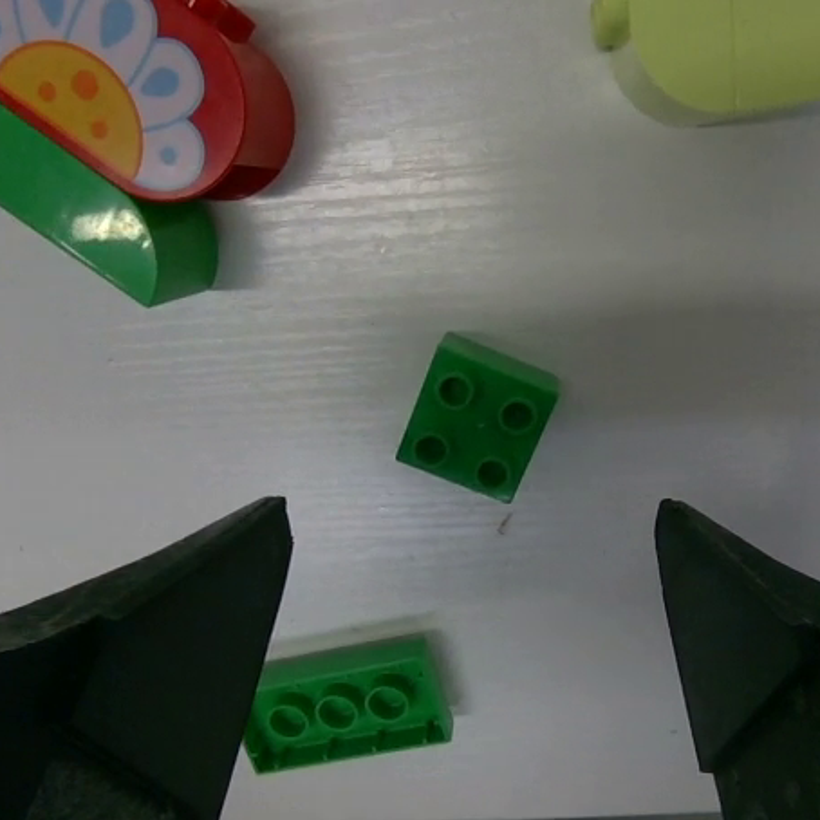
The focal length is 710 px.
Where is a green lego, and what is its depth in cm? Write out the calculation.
Pixel: (484, 407)
Opposite edges: (453, 483), (504, 355)
Size in the image = √((504 - 453)² + (483 - 355)²) = 138 px
True size ≈ 3.4 cm
Depth = focal length × true size / size in the image = 710 × 3.4 / 138 = 17.5 cm
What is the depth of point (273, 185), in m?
0.176
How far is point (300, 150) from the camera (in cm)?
17.3
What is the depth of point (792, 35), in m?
0.133
